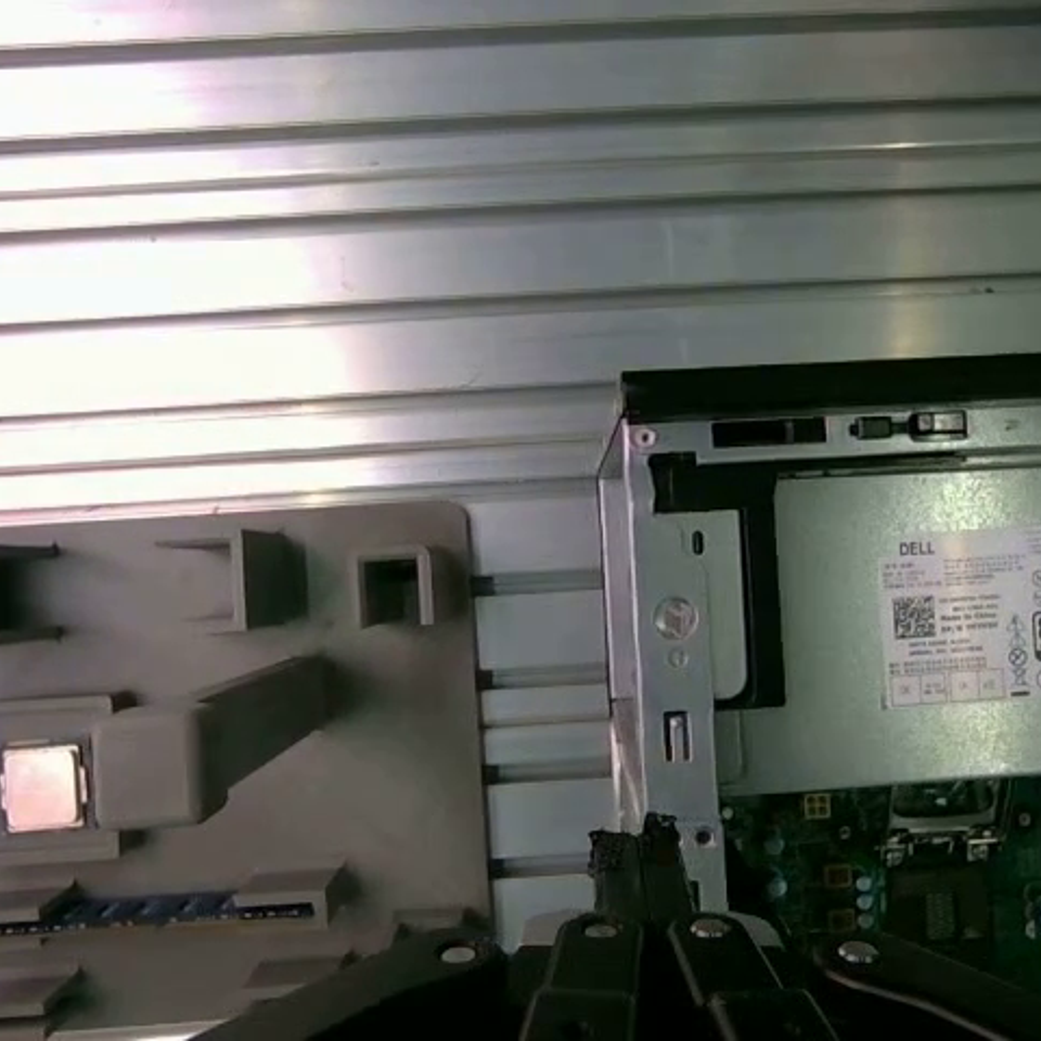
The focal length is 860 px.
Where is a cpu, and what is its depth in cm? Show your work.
Location: (44, 788)
Edge pixels: (44, 742), (44, 829)
Span in pixels = 829 − 742 = 87 px
Actual span ≈ 3.5 cm
Depth = focal length × actual span ÷ span in pixels = 860 × 3.5 ÷ 87 = 34.6 cm
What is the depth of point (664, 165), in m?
0.377
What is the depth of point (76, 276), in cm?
36.9
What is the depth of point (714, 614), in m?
0.197
